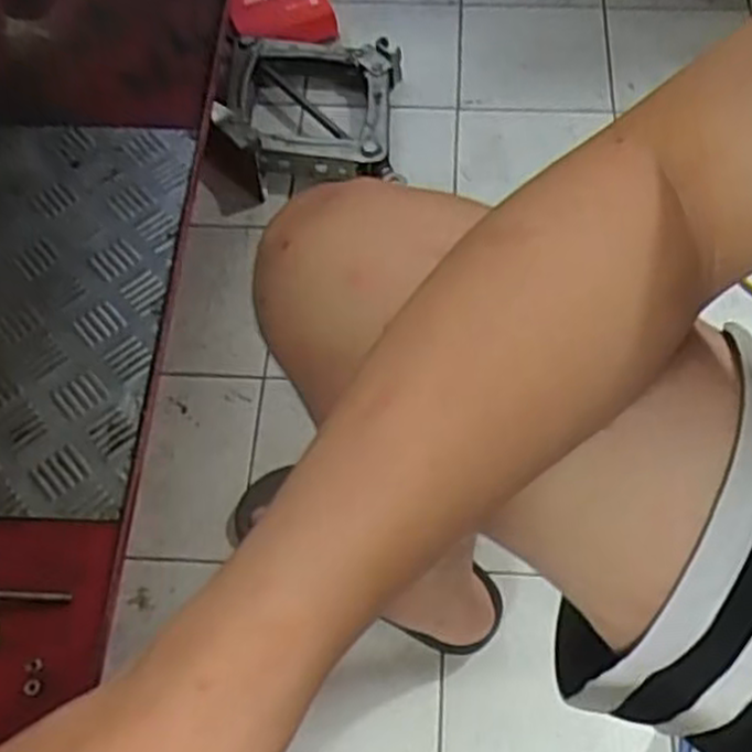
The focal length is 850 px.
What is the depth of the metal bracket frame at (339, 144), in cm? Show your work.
Opposite edges: (227, 79), (400, 79)
Physical size ≈ 21.8 cm
Size in the image = 400 - 227 = 173 px
Depth = focal length · physical size / size in the image = 850 · 21.8 / 173 = 107.1 cm
